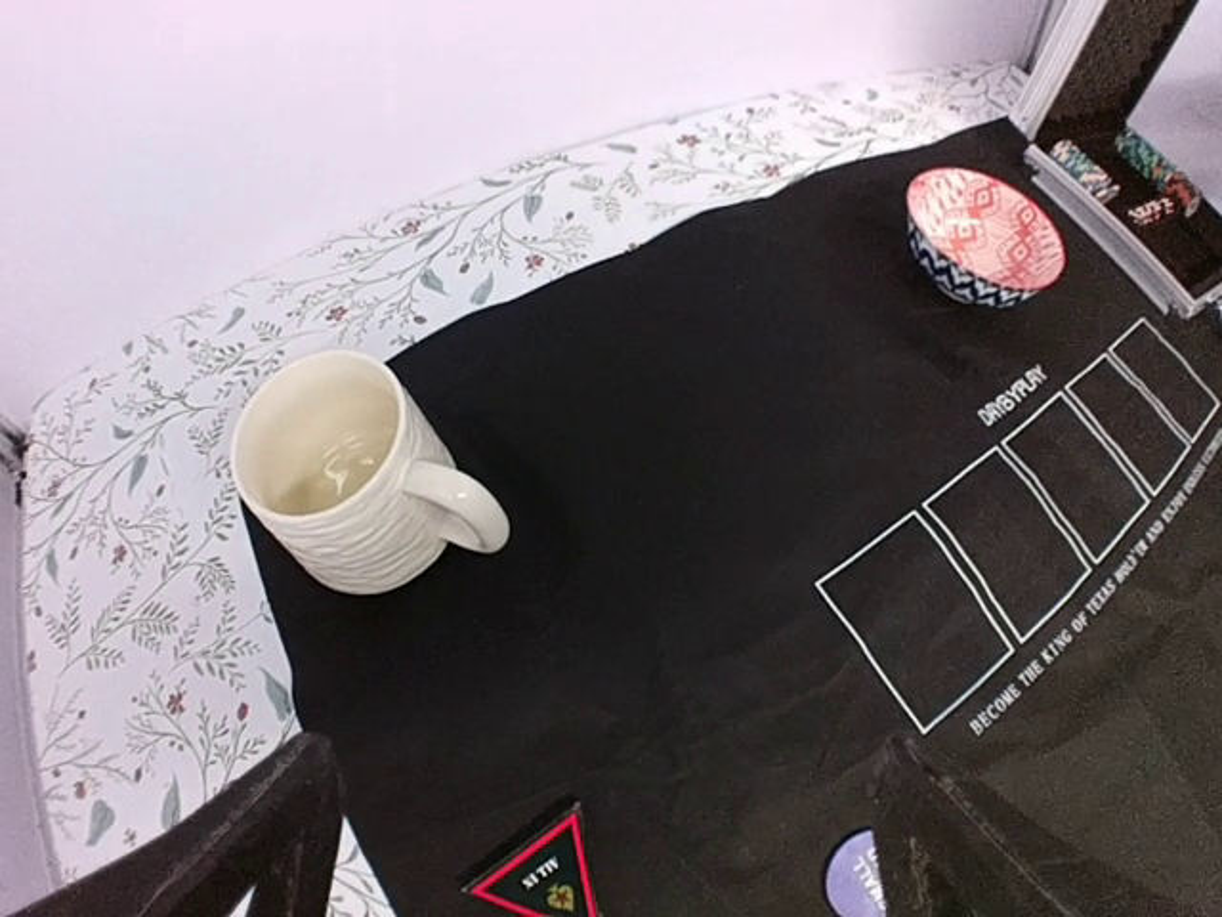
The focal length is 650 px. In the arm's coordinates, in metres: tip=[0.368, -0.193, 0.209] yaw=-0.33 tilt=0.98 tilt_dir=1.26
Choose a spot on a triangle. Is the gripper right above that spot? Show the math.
Triangle: pixel (541, 879)
Spot straight below the gripper: (624, 791)
Offset right in the image ~ -0.037 m
Offset up in the image ~ -0.041 m
Image right, in the arm's axes = (cos(yaw), sin(yaw)) = (cos(-0.33), sin(-0.33)) = (0.946, -0.324)
Image up, in the arm's axes = (-sin(yaw), cos(yaw)) = (0.324, 0.946)
Move = offset right * image right + offset up * image up = -0.037 * (0.946, -0.324) + (-0.041) * (0.324, 0.946) = (-0.048, -0.027) m
New position = tip + move = (0.368, -0.193) + (-0.048, -0.027) = (0.320, -0.220) m
Length of the move = sqrt((-0.048)**2 + (-0.027)**2) = 0.055 m
Lined up (within 0.02 m)? 0.055 >= 0.02, so no
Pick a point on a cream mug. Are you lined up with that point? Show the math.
Cream mug: pixel (346, 472)
Spot straight below the gripper: (624, 791)
Offset right in the image ~ -0.150 m
Offset up in the image ~ 0.160 m
Image right, in the arm's axes = (cos(yaw), sin(yaw)) = (cos(-0.33), sin(-0.33)) = (0.946, -0.324)
Image up, in the arm's axes = (-sin(yaw), cos(yaw)) = (0.324, 0.946)
Move = offset right * image right + offset up * image up = -0.150 * (0.946, -0.324) + 0.160 * (0.324, 0.946) = (-0.090, 0.200) m
New position = tip + move = (0.368, -0.193) + (-0.090, 0.200) = (0.278, 0.007) m
Length of the move = sqrt((-0.090)**2 + 0.200**2) = 0.219 m
Lined up (within 0.02 m)? 0.219 >= 0.02, so no
